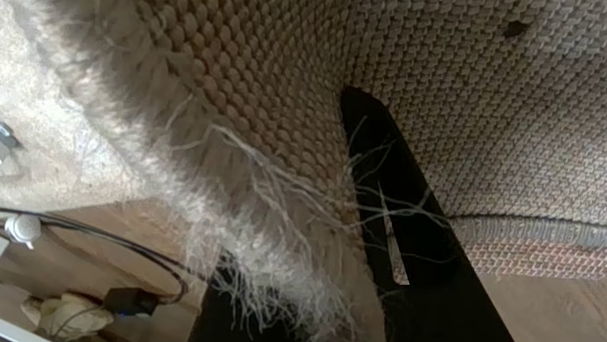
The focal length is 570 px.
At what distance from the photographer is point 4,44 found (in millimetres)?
456

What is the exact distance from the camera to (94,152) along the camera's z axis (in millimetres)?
604

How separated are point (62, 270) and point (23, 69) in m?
0.78

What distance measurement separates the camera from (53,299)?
134.2cm

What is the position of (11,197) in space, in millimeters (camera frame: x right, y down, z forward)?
(-412, 36, 788)

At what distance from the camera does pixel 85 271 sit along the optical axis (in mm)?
1097

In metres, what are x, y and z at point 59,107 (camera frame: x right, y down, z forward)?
(-0.232, -0.060, 0.530)

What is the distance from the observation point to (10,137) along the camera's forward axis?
24.19 inches

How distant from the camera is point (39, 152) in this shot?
2.056 ft

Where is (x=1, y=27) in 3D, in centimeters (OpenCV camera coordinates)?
(-24.4, -11.5, 44.3)

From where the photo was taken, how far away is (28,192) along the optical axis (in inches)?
29.63

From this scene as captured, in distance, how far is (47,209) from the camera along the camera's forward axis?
79.4 cm

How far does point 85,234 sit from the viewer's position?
0.90 meters
